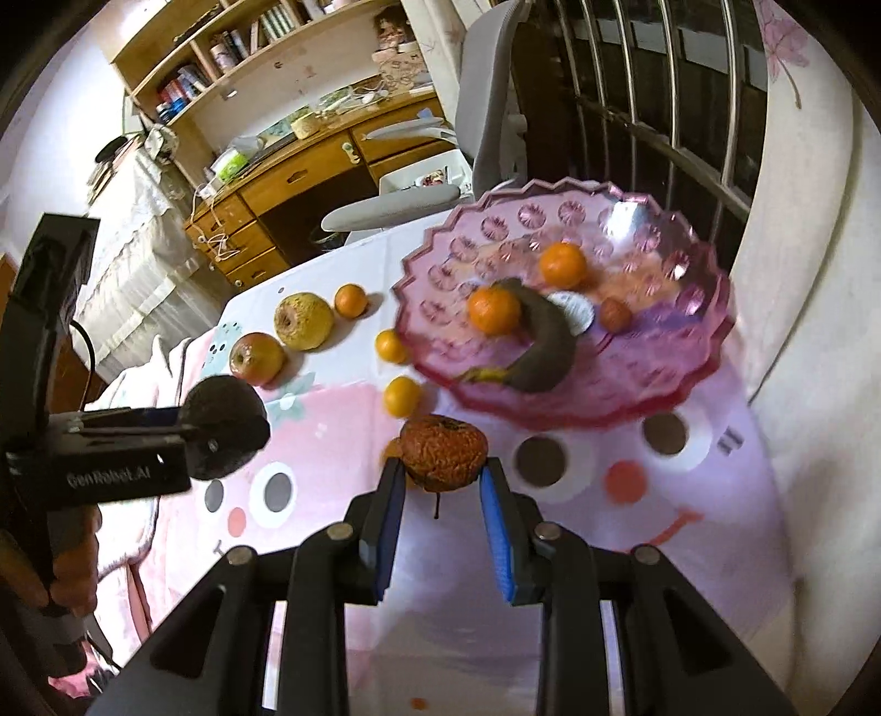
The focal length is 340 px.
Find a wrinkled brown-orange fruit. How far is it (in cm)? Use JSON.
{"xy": [444, 452], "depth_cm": 10.6}
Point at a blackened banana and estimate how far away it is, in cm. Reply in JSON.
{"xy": [543, 347], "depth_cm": 23.1}
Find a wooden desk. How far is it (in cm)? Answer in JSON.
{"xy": [309, 182], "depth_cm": 99.4}
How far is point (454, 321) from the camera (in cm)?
28.3
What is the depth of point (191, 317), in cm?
127.9
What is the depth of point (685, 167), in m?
0.297
